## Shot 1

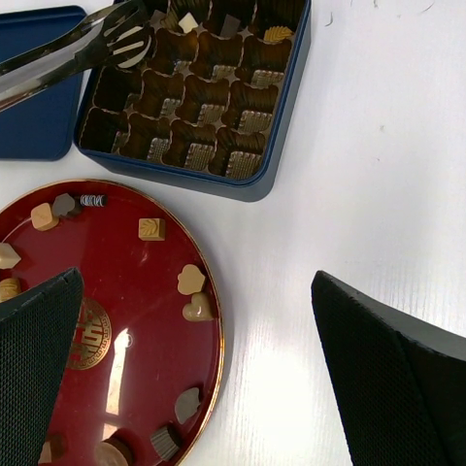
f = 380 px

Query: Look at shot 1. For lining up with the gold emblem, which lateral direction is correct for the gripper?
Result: Left
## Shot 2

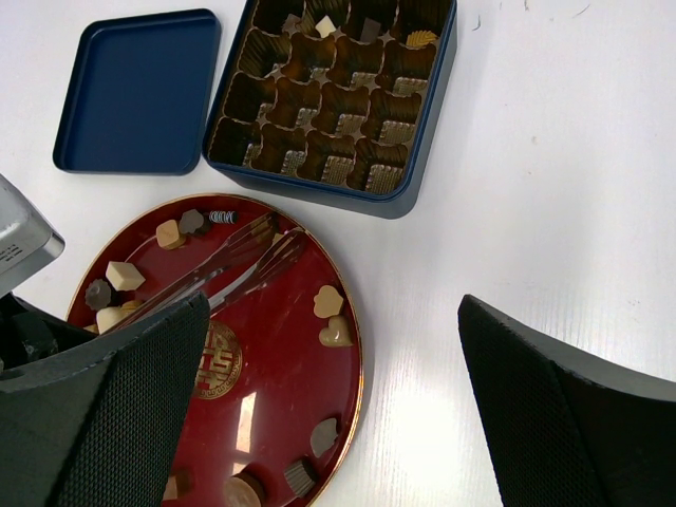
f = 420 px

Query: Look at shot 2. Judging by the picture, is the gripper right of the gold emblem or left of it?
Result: Right
